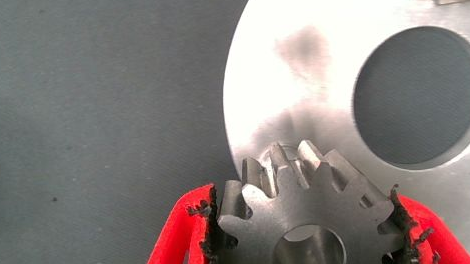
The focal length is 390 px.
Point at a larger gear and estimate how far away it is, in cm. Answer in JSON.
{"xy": [307, 219], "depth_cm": 8.1}
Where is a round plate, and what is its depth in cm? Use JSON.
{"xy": [331, 0], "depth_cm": 13.5}
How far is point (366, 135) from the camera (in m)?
0.149
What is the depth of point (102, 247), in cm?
14.9
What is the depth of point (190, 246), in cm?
7.6
